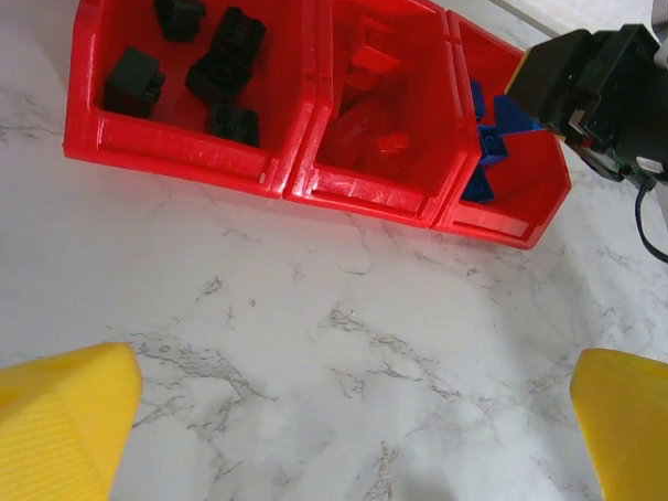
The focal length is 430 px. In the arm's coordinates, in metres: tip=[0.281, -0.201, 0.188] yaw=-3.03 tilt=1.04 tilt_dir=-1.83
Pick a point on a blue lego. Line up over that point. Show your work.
Blue lego: pixel (496, 153)
Going straight down, the gripper lands at: (183, 400)
Gap right in the picture ≈ 0.224 m
Gap up in the picture ≈ 0.214 m
Picture right, in the arm's axes = (cos(yaw), sin(yaw)) = (cos(-3.03), sin(-3.03)) = (-0.994, -0.111)
Picture up, in the arm's axes = (-sin(yaw), cos(yaw)) = (0.111, -0.994)
Move = gap right × picture right + gap up × picture up = 0.224 × (-0.994, -0.111) + 0.214 × (0.111, -0.994) = (-0.199, -0.238) m
Goal = tip + move = (0.281, -0.201) + (-0.199, -0.238) = (0.082, -0.439) m
Distance to move = √((-0.199)² + (-0.238)²) = 0.310 m
Lined up before the move (within 0.02 m)? 0.310 ≥ 0.02, so no
